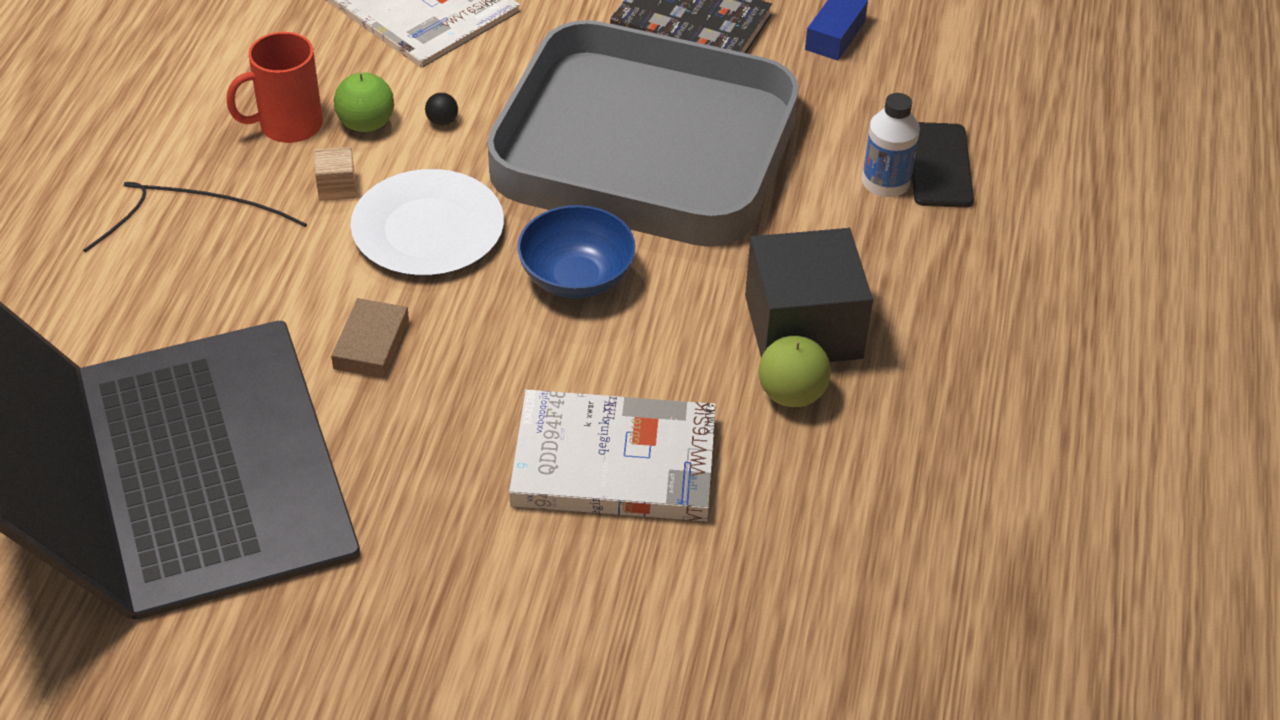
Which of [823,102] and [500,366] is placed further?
[823,102]

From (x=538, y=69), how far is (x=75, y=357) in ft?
2.144

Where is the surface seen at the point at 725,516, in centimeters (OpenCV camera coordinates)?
(8.5, 15.5, 184.3)

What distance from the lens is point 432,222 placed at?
6.914ft

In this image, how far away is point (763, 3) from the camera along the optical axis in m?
2.367

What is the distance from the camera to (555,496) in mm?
1828

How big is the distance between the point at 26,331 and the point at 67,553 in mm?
292

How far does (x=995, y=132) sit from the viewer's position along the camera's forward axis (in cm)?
223.8

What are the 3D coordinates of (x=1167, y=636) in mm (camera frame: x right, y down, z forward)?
(498, 261, 1759)

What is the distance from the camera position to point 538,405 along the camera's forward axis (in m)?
1.904

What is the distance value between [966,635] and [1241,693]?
0.835 ft

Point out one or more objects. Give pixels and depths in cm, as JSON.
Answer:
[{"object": "tray", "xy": [645, 131], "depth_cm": 222.1}, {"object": "bowl", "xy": [576, 250], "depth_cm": 208.1}]

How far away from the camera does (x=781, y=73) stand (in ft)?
7.346

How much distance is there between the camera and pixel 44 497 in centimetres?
169.1

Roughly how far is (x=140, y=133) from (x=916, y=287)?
92.7cm

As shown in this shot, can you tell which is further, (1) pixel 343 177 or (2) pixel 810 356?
(1) pixel 343 177

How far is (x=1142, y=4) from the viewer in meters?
2.414

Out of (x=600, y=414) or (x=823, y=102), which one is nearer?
(x=600, y=414)
